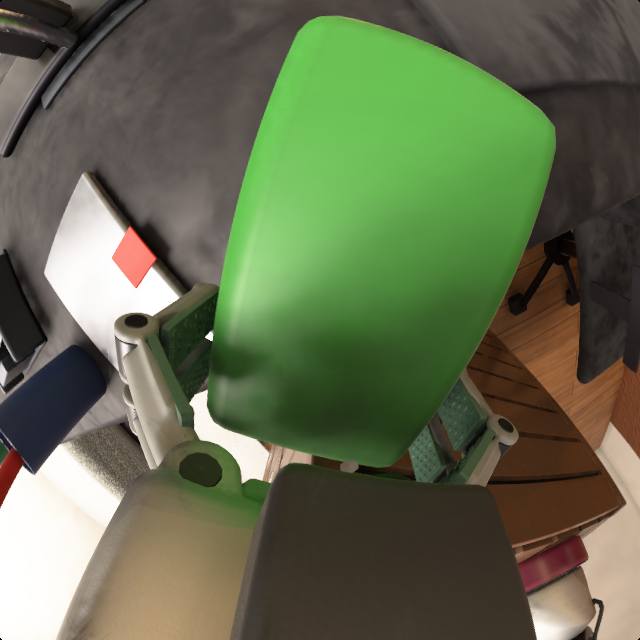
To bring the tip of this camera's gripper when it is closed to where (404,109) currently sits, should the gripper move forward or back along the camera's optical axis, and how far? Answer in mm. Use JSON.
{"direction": "back", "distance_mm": 89}

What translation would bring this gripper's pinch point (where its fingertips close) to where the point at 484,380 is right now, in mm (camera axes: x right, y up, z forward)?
(264, -74, 243)

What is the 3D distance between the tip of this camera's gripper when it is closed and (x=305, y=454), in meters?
0.110

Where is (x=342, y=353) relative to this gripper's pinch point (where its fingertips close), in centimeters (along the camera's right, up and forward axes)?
(0.4, 1.5, -6.3)

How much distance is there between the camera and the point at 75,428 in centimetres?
28.0

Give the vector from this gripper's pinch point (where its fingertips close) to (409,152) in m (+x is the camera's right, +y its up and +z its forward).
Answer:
(0.018, 0.060, -0.085)

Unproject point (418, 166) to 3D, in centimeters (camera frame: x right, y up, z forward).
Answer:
(2.2, 3.4, 5.1)

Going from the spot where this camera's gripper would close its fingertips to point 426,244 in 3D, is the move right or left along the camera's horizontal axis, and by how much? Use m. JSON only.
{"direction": "right", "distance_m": 0.023}

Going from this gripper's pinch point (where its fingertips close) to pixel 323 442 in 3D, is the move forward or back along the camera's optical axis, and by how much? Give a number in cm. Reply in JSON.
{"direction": "back", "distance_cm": 4.8}

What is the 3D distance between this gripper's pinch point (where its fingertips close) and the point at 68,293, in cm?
23.4

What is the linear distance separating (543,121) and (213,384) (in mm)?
125

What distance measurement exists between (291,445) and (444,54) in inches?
4.94

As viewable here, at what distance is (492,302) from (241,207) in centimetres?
6.9

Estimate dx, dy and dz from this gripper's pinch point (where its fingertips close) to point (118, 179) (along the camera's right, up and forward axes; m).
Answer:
(-0.149, 0.126, 0.007)

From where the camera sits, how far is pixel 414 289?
6.2 centimetres

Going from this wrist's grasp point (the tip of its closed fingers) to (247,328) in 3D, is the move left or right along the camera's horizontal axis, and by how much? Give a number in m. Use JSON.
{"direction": "left", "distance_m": 0.021}

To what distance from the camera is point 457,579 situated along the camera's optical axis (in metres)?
0.016

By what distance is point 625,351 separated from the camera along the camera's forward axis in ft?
0.983

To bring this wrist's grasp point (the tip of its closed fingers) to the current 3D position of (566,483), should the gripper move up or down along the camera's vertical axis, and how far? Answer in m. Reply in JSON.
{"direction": "down", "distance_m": 0.175}

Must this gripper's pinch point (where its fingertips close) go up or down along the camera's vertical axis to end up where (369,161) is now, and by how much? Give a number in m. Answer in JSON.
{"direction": "up", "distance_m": 0.058}
